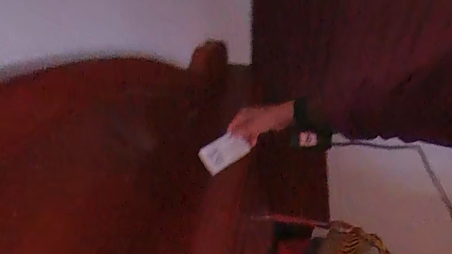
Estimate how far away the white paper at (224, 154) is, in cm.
58.4
